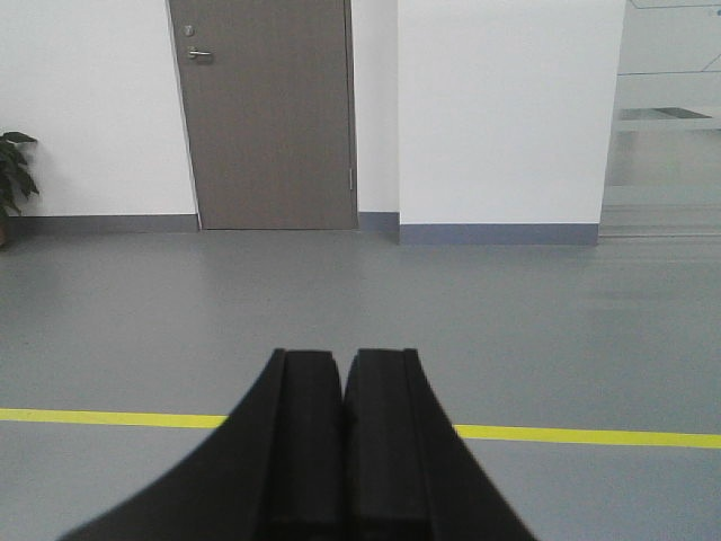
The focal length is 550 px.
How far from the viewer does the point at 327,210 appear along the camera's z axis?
310.3 cm

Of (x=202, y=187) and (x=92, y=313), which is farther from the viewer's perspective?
(x=202, y=187)

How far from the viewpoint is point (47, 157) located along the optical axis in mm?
3180

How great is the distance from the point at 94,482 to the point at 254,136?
2005 millimetres

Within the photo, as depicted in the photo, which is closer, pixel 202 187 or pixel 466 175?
pixel 466 175

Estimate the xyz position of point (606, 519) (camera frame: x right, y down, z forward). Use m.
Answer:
(0.556, 0.587, 1.203)

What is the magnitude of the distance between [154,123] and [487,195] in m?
1.80

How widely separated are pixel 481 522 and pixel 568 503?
1365mm

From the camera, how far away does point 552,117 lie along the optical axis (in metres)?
2.57

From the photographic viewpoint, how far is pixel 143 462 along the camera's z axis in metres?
1.44

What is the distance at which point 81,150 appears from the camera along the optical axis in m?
3.15

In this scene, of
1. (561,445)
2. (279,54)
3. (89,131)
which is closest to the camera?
(561,445)

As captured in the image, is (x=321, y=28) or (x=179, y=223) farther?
(x=179, y=223)

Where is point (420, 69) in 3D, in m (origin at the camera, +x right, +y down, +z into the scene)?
(0.338, -0.806, 2.565)

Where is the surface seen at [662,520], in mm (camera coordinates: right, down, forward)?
(673, 587, 1193)

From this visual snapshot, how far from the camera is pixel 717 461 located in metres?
1.34

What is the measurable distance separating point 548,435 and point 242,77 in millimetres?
2253

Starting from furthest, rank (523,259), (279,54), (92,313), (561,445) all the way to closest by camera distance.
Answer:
1. (279,54)
2. (523,259)
3. (92,313)
4. (561,445)

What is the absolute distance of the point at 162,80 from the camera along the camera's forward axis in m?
2.96

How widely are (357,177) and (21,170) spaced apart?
1.88 meters

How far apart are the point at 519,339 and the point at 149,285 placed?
1613 mm

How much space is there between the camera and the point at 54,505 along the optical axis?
131.6cm

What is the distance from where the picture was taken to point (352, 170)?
3.01 metres
